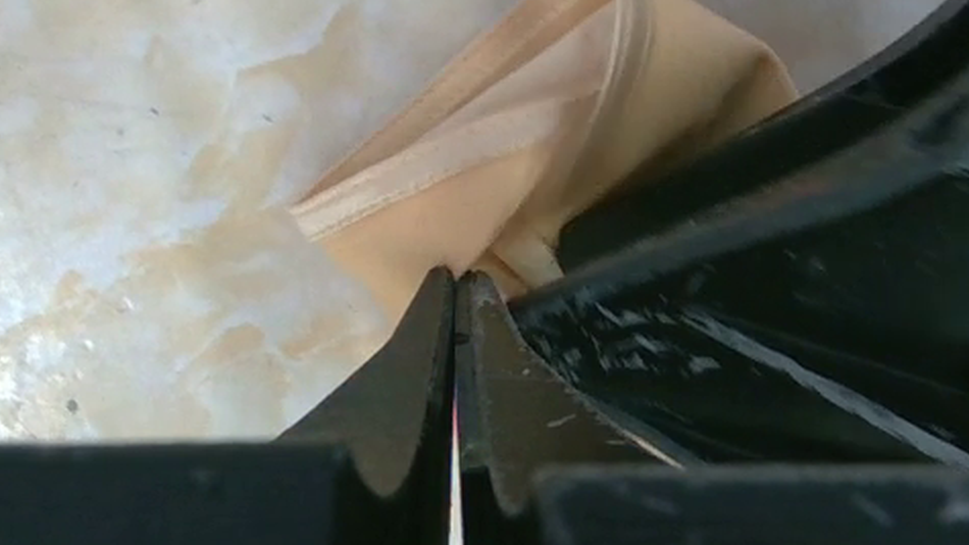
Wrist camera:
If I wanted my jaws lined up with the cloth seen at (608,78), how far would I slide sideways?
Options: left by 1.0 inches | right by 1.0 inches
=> right by 1.0 inches
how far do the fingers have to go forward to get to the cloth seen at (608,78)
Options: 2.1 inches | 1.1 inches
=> 1.1 inches
